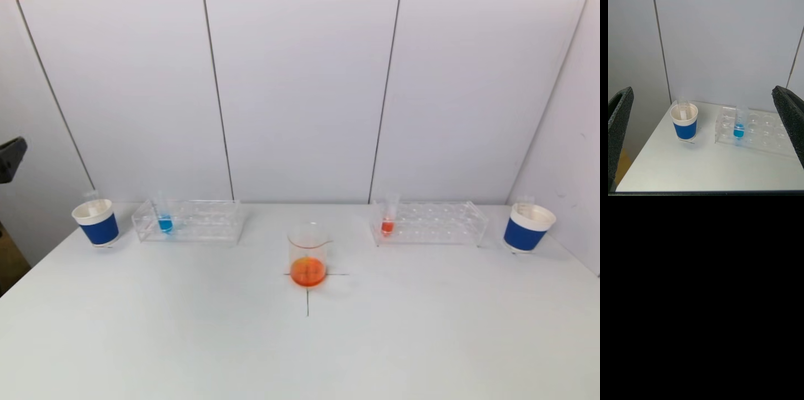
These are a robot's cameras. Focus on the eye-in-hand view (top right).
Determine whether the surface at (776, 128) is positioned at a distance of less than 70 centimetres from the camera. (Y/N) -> Y
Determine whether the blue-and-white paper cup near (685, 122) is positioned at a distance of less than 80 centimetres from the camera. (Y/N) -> Y
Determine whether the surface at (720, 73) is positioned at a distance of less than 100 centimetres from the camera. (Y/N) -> Y
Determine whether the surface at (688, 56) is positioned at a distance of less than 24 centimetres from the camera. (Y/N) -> N
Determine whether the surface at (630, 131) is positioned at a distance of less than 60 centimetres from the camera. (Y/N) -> N
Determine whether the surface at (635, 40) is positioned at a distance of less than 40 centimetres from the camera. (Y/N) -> N
